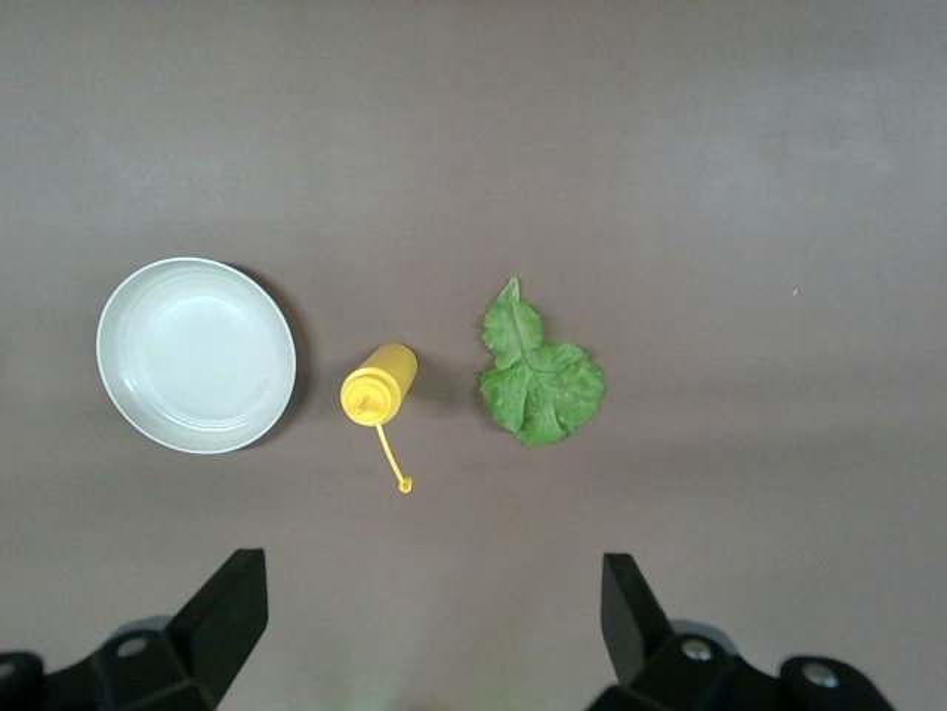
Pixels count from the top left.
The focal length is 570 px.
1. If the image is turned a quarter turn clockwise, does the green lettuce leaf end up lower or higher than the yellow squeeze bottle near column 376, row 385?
Lower.
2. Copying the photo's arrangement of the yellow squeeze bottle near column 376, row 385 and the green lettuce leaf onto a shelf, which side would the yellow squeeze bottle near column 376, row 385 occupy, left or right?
Left.
